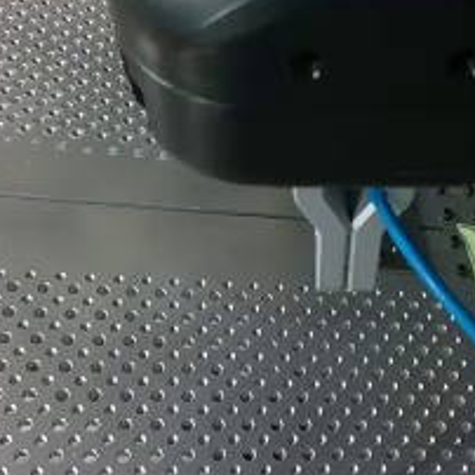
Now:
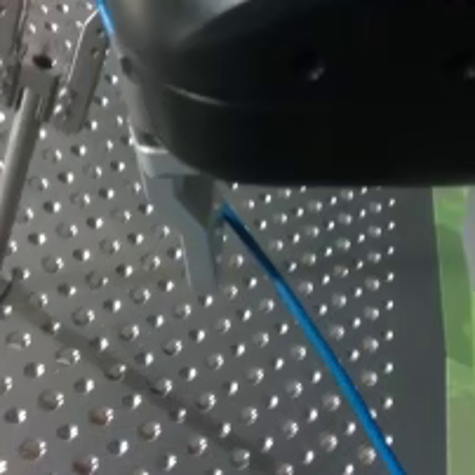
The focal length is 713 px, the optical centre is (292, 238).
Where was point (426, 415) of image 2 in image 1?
out of view
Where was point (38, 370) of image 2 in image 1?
out of view
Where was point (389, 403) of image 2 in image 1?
out of view
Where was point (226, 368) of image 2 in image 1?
out of view
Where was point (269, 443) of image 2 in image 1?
out of view
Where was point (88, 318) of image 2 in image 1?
out of view
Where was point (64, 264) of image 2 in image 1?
out of view
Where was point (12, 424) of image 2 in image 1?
out of view
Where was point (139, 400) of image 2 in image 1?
out of view
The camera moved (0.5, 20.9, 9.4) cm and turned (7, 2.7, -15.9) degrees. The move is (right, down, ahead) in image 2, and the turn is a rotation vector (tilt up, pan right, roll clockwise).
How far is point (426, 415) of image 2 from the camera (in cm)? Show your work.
Same point in image 1: out of view, so can't triangulate
Estimated depth ~ 35.6 cm
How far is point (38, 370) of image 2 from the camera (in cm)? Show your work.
Same point in image 1: out of view, so can't triangulate
Estimated depth ~ 28.4 cm
